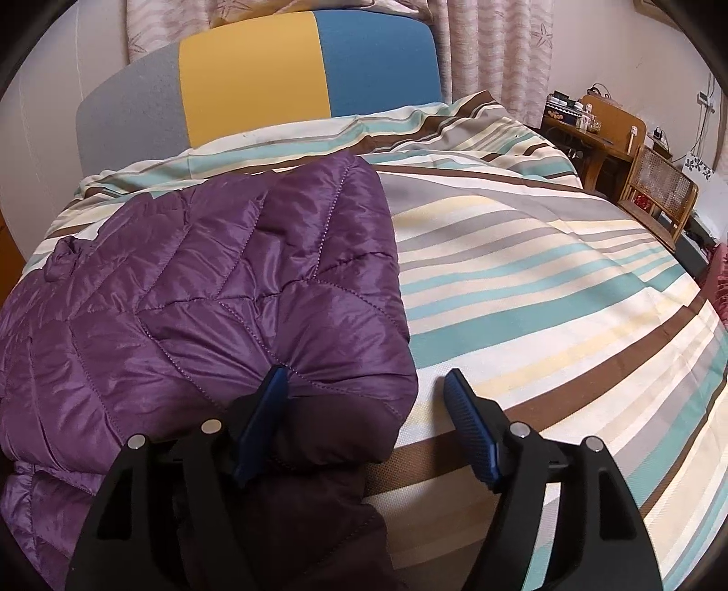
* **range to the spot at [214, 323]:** 11.2 cm.
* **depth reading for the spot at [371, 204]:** 13.7 cm.
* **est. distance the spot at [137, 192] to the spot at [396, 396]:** 65.5 cm.
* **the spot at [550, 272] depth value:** 15.2 cm.
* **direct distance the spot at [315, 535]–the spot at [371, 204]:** 14.6 cm.
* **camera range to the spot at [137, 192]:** 41.9 cm.
